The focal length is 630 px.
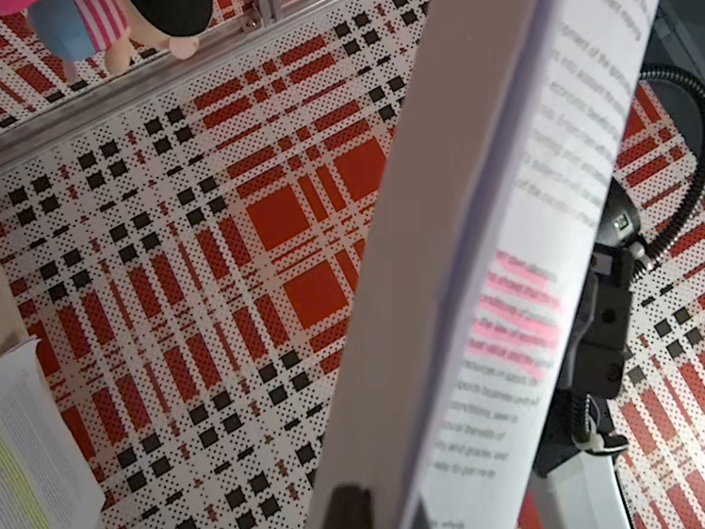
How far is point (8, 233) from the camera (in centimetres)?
90.8

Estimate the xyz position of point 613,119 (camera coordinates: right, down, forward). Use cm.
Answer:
(5.3, -2.8, 12.5)

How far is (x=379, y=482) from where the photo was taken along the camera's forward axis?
8.0 cm

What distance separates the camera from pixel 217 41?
0.905m

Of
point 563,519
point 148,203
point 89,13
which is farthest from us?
point 148,203

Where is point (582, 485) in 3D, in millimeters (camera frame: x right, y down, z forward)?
(143, 124, 414)

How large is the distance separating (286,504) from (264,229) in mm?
340

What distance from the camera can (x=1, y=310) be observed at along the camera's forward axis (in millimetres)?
777

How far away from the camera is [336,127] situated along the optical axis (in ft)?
3.052

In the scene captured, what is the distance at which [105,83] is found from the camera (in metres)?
0.894

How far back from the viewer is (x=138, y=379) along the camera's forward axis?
0.902m

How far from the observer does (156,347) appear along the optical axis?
2.976ft

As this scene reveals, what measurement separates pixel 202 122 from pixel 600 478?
0.712 metres

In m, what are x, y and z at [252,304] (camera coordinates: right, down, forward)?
(-0.138, 0.045, 0.914)

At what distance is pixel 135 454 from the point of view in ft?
2.933

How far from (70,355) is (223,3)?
49.7 cm

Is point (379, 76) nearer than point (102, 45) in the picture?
No

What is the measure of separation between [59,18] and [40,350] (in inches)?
18.56

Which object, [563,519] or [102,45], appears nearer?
[563,519]

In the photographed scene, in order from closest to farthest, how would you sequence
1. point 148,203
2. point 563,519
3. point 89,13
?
point 563,519 < point 89,13 < point 148,203

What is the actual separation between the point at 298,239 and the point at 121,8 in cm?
40.3

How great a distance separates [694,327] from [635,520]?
0.254 metres

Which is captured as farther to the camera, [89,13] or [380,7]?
[380,7]
